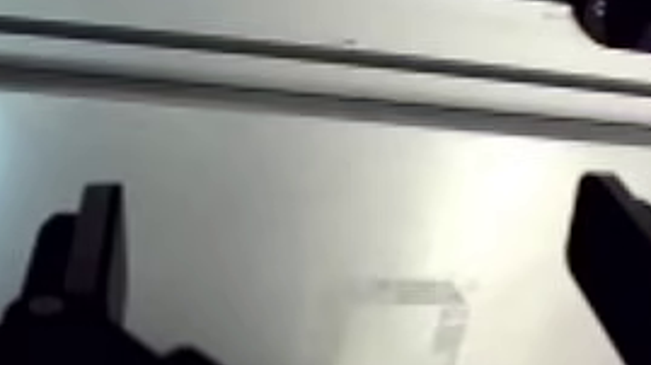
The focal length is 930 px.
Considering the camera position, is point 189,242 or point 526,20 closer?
point 526,20

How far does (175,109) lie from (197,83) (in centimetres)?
1.9

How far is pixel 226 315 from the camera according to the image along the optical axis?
0.564 m

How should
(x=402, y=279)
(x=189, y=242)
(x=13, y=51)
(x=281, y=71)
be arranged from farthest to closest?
1. (x=402, y=279)
2. (x=189, y=242)
3. (x=281, y=71)
4. (x=13, y=51)

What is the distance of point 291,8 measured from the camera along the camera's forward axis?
18.24 inches

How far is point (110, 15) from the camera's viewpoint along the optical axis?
0.450 metres

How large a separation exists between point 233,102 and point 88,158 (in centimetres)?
8.4

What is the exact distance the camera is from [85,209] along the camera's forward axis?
14.9 cm

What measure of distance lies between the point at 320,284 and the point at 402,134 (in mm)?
112

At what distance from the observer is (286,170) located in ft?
1.668

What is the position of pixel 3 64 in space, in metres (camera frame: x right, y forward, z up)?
(-0.165, 0.457, 0.060)

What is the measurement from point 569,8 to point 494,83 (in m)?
0.059

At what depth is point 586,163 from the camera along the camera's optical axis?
53.5 cm

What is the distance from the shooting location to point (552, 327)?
0.612m

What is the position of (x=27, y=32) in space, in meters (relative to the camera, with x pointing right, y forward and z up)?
(-0.151, 0.451, 0.076)

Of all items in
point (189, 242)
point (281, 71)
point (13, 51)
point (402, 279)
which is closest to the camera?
point (13, 51)

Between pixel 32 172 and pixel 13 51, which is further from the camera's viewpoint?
pixel 32 172

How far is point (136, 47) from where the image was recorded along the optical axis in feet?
1.523

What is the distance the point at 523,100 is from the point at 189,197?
19.5 centimetres

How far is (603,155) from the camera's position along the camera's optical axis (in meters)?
0.534

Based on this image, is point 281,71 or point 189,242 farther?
point 189,242

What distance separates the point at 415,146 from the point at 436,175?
0.084 feet

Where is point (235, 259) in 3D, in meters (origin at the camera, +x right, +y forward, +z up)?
(-0.052, 0.540, -0.045)
